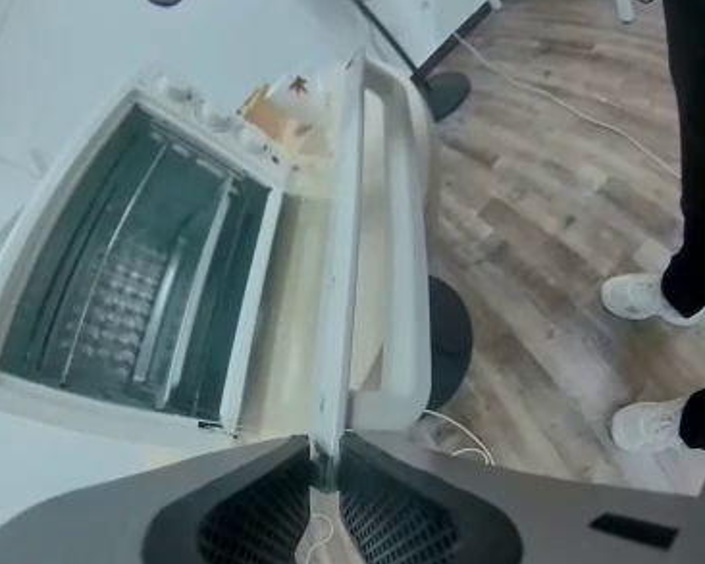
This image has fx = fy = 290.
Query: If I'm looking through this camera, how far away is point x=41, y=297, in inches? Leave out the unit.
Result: 7.4
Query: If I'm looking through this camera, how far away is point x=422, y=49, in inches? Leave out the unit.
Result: 60.4
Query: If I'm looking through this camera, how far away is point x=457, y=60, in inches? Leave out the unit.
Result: 59.9
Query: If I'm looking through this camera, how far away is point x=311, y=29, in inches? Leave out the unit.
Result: 49.6
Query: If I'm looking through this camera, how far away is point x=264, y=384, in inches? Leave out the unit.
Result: 11.7
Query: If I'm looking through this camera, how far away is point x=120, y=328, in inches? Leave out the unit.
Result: 15.3
